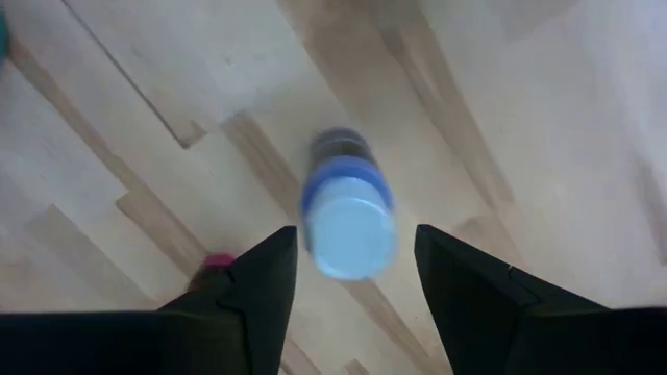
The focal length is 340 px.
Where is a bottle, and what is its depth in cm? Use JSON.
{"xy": [346, 199], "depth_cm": 10.0}
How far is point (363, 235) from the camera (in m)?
0.104
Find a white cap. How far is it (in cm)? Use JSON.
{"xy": [350, 230], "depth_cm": 10.3}
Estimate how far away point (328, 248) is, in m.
0.104
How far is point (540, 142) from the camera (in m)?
0.190
